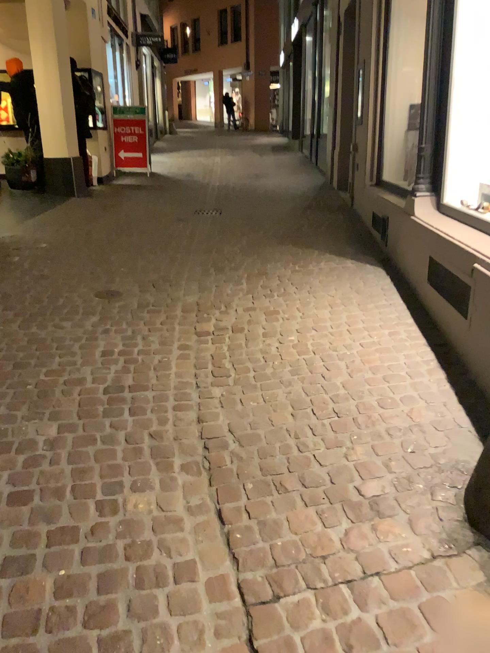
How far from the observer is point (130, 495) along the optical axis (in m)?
1.93

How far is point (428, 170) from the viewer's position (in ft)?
12.1

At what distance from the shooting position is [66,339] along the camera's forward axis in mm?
3129

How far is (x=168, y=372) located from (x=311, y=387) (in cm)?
74

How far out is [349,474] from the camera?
2004mm

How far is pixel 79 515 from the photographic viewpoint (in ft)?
5.96

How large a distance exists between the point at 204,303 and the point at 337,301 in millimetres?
906

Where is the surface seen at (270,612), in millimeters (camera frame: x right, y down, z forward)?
(74, 812, 1497)

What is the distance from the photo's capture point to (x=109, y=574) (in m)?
1.60

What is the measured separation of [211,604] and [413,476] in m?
0.86

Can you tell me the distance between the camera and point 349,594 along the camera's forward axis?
60.3 inches

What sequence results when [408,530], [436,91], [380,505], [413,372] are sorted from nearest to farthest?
[408,530]
[380,505]
[413,372]
[436,91]

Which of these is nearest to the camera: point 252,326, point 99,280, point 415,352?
point 415,352

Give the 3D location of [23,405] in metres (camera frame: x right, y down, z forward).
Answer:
(-1.00, 0.39, 2.45)

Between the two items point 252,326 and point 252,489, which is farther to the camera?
point 252,326

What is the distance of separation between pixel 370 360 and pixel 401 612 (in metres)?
1.50

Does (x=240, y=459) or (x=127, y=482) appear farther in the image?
(x=240, y=459)

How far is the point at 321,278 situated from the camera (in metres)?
4.14

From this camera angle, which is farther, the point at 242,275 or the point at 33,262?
the point at 33,262

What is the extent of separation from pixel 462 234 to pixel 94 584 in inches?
95.4

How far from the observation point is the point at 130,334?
323 centimetres

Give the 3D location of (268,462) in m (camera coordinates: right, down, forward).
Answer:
(0.09, 0.55, 2.10)

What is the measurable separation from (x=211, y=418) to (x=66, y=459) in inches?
25.0
